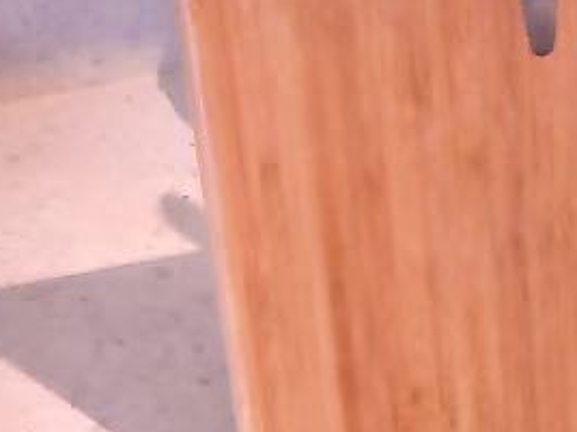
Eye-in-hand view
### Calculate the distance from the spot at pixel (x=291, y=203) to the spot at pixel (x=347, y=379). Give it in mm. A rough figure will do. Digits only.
76

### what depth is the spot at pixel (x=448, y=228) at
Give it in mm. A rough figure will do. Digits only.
367

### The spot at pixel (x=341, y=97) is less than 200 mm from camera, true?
nope

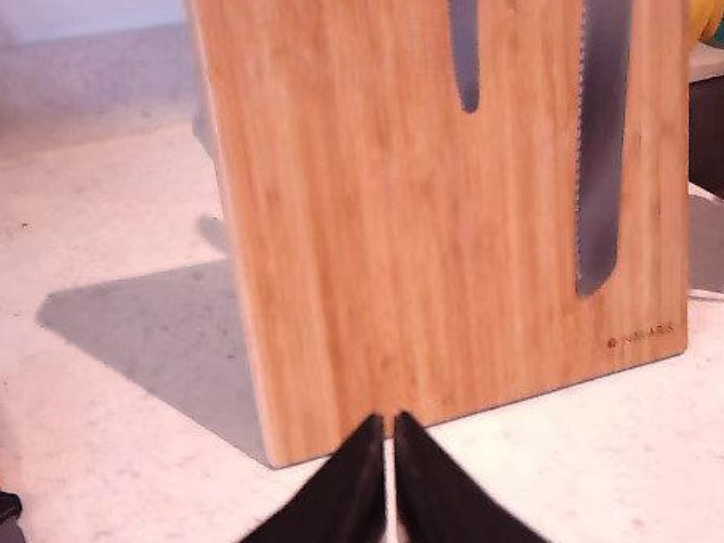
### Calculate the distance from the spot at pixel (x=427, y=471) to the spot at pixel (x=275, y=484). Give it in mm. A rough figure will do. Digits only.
299

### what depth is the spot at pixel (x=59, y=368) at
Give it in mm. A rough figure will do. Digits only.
465

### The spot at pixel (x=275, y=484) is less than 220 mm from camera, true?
nope

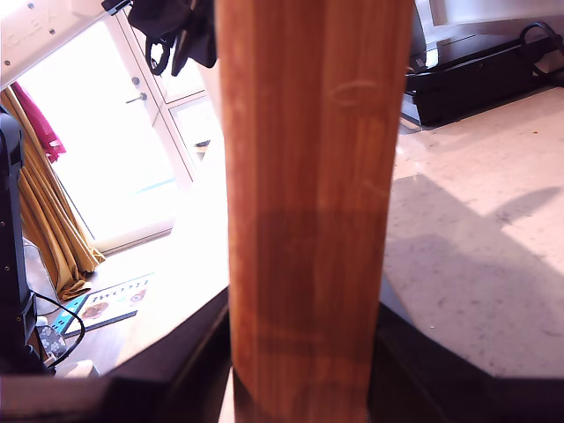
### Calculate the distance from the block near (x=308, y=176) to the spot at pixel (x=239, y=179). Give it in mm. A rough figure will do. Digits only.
15

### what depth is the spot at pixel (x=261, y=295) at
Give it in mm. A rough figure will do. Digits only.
97

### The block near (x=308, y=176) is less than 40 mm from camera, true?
nope

